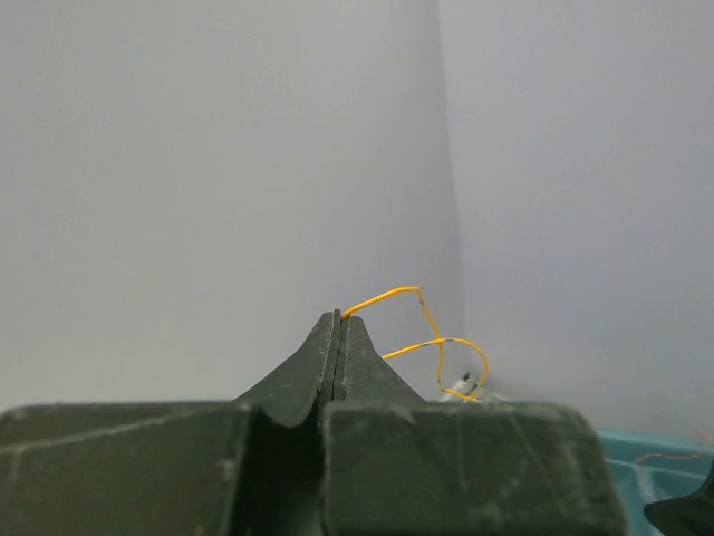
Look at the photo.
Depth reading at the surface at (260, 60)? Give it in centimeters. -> 45.8 centimetres
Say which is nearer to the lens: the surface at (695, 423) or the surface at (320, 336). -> The surface at (320, 336)
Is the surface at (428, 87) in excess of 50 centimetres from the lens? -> Yes
